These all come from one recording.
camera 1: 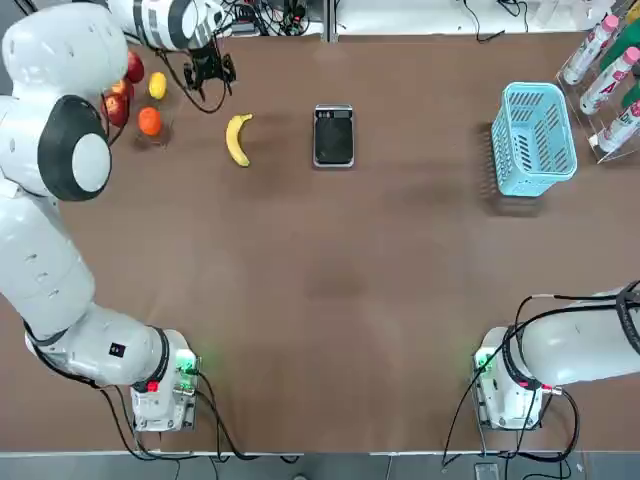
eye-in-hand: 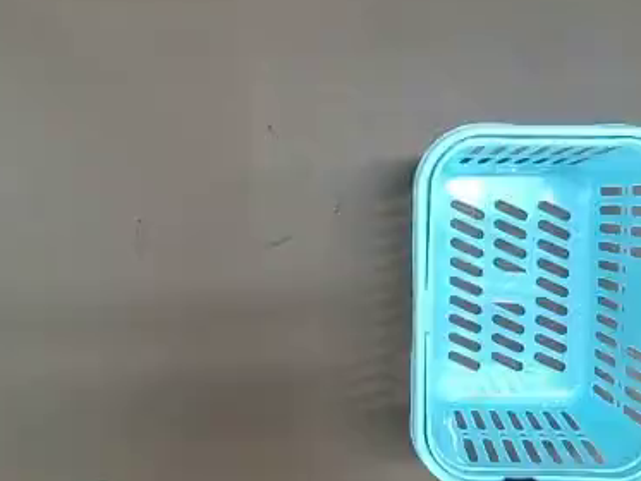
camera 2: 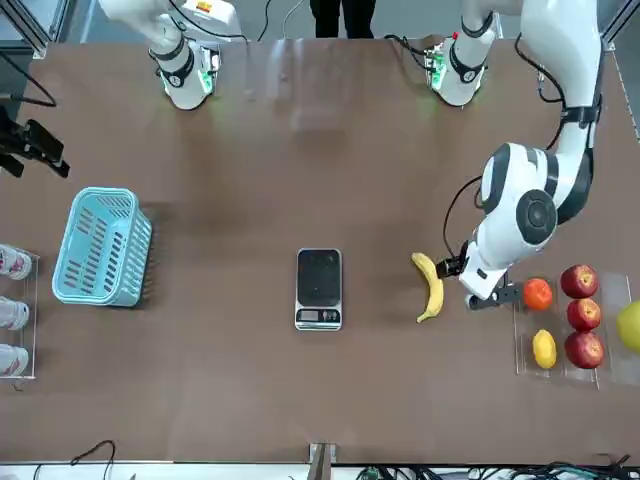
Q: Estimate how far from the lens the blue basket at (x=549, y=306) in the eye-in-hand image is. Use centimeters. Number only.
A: 62.9
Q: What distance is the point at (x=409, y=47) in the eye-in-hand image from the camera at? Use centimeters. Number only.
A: 62.4
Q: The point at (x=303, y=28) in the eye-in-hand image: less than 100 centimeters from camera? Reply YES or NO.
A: YES.
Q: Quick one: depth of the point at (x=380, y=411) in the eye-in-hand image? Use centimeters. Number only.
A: 64.8
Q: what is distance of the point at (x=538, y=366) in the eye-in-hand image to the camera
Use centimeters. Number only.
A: 63.3
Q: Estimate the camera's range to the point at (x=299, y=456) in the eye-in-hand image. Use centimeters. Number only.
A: 65.7
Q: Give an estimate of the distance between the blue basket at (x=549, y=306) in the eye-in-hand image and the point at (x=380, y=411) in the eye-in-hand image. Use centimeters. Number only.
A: 19.2
